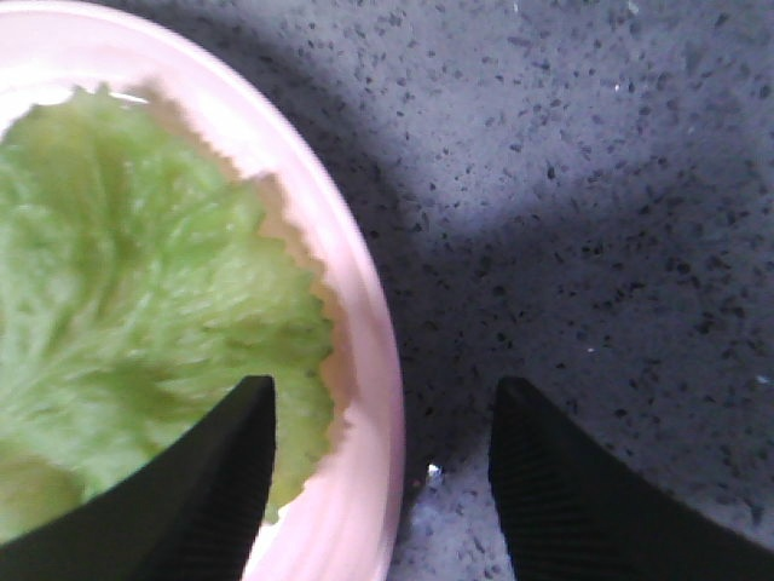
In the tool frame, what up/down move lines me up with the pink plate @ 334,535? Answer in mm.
The gripper should go 38mm down.
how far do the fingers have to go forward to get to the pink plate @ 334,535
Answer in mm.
That'd be 9mm.
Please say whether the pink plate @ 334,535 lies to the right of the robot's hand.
no
